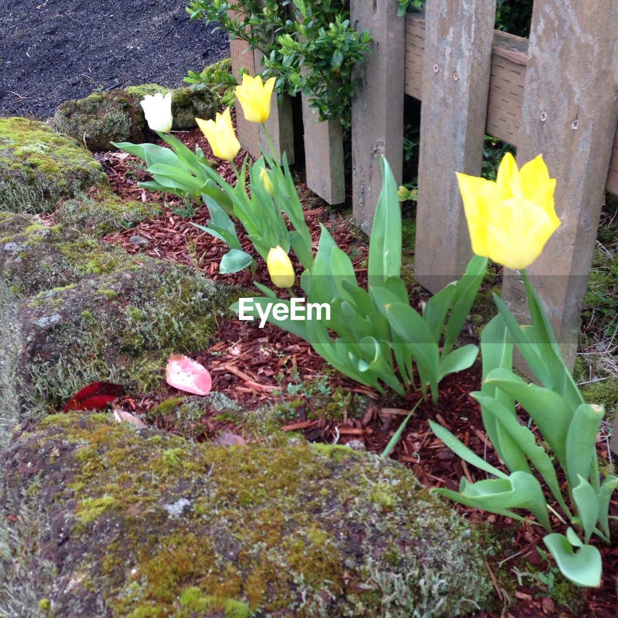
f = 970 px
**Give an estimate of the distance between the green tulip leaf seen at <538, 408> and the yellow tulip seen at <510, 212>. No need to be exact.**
Looks like 7 inches.

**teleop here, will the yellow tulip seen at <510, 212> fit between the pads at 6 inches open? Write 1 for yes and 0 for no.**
1

